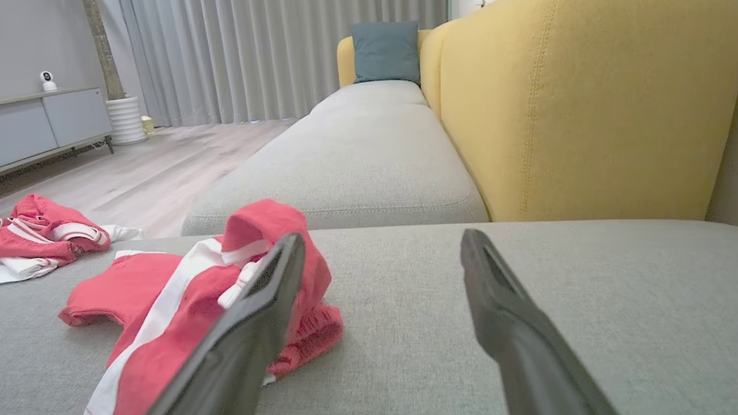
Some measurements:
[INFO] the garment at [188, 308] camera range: 234 mm
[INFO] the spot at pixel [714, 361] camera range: 240 mm
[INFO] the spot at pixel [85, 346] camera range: 308 mm
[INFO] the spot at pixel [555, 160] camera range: 553 mm
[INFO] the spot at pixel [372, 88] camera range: 2261 mm
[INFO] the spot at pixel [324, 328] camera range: 275 mm
